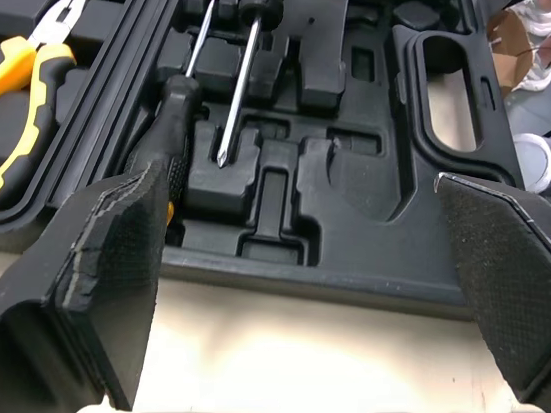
Prompt: Is the surface at (546, 325) set back farther from the camera than the surface at (386, 214)?
Response: no

Prompt: Work out how far the surface at (114, 4) is from the camera's viewpoint.
Response: Its depth is about 21 cm.

Prompt: Work out whether the surface at (27, 201) or the surface at (326, 55) is the more distant one.
Response: I'd go with the surface at (326, 55).

